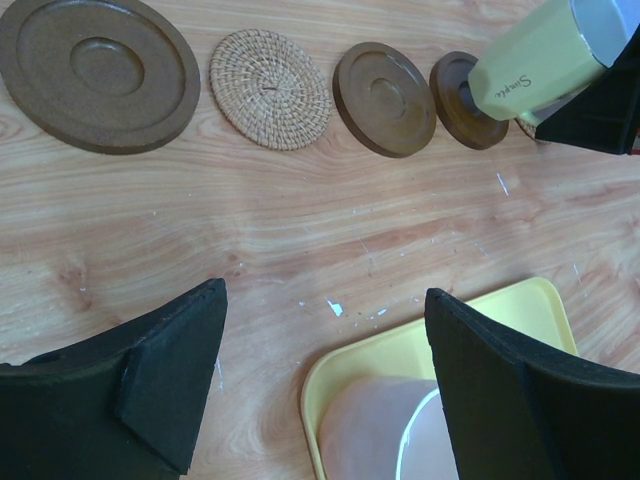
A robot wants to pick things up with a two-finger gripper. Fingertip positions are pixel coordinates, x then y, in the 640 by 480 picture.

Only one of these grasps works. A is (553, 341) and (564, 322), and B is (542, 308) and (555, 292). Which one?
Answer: B

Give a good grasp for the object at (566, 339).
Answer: [[528, 271], [530, 293]]

